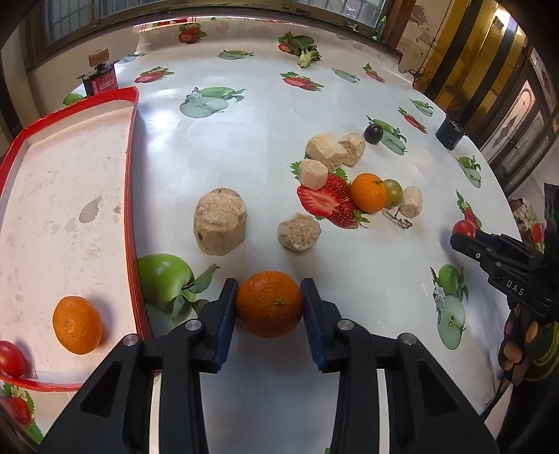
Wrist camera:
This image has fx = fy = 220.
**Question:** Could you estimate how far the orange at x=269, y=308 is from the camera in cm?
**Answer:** 9.6

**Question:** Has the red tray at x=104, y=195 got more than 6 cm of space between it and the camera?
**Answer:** Yes

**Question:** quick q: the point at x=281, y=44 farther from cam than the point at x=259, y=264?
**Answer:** Yes

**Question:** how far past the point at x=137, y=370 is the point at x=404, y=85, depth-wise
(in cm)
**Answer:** 44.9

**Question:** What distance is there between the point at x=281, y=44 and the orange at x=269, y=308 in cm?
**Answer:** 62.1

